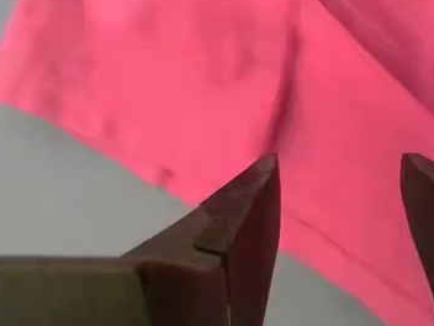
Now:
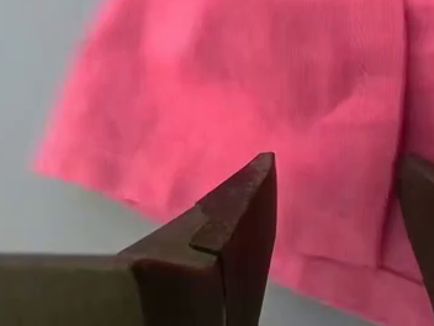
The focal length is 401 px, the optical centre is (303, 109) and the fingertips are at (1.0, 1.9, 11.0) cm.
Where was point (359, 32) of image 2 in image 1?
[261, 37]
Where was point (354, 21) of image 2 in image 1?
[258, 27]
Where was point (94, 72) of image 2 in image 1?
[37, 19]
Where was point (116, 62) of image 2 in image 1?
[58, 14]
